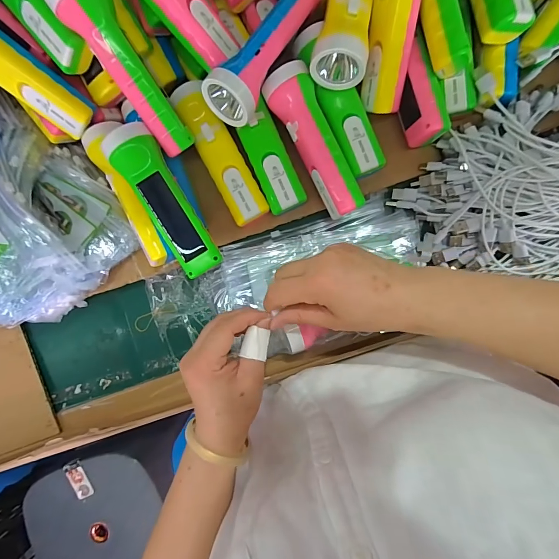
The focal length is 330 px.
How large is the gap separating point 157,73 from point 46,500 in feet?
3.116

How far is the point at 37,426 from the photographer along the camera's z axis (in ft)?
1.824

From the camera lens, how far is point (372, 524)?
206 mm

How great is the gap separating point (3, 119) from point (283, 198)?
315mm

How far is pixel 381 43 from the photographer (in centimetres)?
33.3

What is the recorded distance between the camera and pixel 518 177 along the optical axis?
0.343 metres

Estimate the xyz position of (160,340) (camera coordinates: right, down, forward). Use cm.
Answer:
(-16.0, 8.2, 43.3)

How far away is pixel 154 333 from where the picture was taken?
0.431 metres

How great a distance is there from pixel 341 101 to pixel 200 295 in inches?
10.92

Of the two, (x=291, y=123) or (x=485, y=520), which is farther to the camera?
(x=291, y=123)

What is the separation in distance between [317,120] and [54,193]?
12.06 inches

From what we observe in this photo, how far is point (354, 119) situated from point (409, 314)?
0.220m

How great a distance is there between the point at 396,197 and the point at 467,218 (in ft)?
0.254

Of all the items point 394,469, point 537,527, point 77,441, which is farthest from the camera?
point 77,441

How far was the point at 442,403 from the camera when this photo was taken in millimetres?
244

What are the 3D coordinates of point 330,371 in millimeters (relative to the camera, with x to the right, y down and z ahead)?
(52, 97, 349)

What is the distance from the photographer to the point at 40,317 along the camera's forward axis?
389 mm

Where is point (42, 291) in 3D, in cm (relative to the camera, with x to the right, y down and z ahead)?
(-27.4, 1.3, 36.7)

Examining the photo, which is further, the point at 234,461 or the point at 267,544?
the point at 234,461

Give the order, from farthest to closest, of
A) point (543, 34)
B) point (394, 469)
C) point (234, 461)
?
point (543, 34)
point (234, 461)
point (394, 469)

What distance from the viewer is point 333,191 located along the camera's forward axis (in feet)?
1.167

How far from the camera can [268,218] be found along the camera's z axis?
15.70 inches

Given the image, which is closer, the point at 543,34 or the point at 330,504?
the point at 330,504
